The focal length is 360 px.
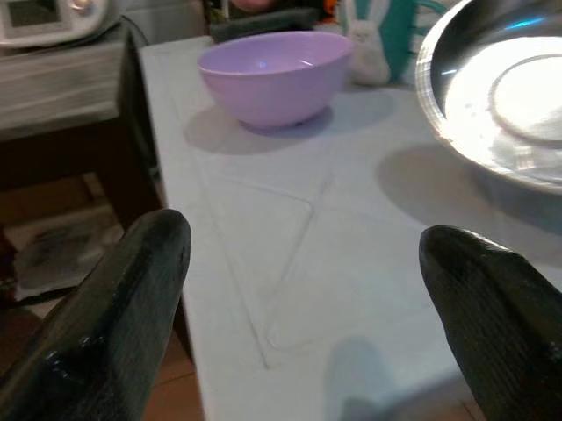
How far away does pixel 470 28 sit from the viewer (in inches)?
9.27

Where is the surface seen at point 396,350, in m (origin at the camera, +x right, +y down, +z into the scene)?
(0.049, 0.062, 0.155)

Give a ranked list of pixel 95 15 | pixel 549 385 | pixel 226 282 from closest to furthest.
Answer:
pixel 549 385 → pixel 226 282 → pixel 95 15

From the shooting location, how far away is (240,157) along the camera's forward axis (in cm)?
30.4

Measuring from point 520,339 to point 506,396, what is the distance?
1.3cm

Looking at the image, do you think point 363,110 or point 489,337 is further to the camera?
point 363,110

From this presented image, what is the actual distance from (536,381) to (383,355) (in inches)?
4.02

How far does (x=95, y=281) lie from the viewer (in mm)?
65

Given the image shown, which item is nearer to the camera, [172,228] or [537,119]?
[172,228]

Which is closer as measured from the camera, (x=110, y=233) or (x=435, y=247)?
(x=435, y=247)

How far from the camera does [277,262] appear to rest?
20.2cm

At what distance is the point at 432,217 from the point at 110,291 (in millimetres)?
202

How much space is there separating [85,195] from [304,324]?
1012 millimetres

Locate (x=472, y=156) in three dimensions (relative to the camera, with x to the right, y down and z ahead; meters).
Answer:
(0.099, -0.027, 0.186)

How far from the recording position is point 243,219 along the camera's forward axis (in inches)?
9.29

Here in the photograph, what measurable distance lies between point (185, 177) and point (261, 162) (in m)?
0.062

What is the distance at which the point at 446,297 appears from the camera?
8.6cm

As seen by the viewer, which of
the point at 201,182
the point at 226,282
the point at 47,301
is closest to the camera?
the point at 226,282

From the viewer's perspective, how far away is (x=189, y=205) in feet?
0.830

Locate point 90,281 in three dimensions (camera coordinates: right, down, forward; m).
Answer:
(-0.035, 0.013, 0.065)

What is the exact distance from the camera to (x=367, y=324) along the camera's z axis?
0.167 meters

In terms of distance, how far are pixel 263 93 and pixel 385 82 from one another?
173 mm

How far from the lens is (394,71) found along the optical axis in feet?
1.260
